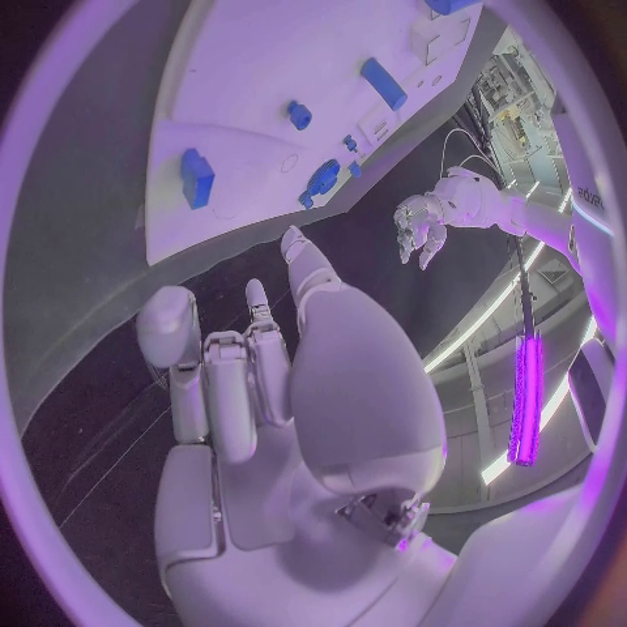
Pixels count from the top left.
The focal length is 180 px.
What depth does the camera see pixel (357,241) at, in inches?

41.3 inches from the camera.

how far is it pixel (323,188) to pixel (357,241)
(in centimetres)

About 87.1 centimetres.

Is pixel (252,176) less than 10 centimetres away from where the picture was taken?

no

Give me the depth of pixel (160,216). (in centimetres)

The depth is 9.6 centimetres.

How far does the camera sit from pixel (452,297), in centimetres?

That's 101.6 centimetres.

